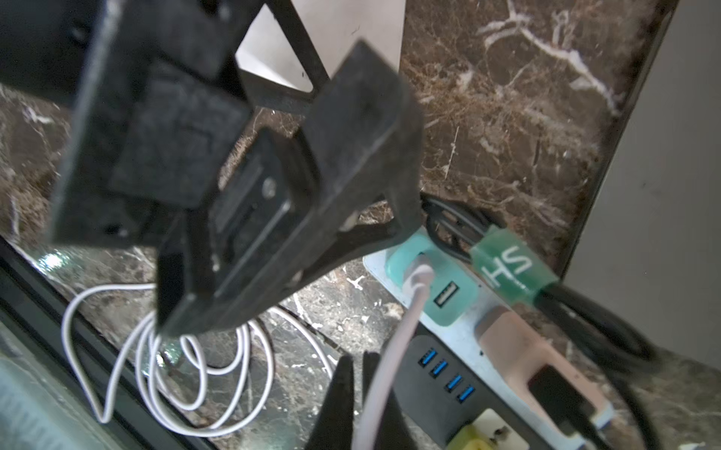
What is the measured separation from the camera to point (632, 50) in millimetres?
164

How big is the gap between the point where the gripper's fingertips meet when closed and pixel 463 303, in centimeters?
6.5

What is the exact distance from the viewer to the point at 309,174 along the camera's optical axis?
4.7 cm

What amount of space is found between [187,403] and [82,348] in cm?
10.9

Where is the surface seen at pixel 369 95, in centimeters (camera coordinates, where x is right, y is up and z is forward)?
(0.2, 2.0, 4.3)

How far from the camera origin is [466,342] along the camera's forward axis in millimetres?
153

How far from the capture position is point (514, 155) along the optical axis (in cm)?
17.6

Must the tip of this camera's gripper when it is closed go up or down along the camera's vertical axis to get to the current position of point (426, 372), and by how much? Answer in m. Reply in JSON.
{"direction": "down", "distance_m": 0.037}

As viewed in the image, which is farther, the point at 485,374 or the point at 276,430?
the point at 276,430

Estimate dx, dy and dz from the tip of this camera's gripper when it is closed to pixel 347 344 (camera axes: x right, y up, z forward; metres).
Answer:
(-0.010, -0.038, 0.103)

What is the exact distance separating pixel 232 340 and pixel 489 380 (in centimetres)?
19.3

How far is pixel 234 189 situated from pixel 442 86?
175mm

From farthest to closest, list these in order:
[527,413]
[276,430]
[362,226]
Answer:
1. [276,430]
2. [527,413]
3. [362,226]

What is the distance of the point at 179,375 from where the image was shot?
8.60 inches

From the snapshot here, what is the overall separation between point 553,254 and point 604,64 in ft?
0.399

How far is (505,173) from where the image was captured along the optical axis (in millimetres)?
177

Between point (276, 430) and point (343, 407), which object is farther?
point (276, 430)

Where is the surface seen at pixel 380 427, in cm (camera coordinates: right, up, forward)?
(0.5, -4.6, 6.1)

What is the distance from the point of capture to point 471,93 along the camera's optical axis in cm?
17.7

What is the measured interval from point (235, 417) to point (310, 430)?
2.58 inches

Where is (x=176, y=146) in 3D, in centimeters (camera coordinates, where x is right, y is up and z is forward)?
(-3.3, 1.3, 4.5)

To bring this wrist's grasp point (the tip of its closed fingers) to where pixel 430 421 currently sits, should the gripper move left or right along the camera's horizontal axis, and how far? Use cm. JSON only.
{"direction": "right", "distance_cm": 4.4}

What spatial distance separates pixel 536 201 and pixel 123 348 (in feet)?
1.124

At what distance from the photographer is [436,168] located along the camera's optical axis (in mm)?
182

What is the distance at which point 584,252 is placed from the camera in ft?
0.530

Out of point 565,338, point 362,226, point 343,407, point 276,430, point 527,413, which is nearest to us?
point 343,407

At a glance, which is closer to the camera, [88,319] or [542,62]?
[542,62]
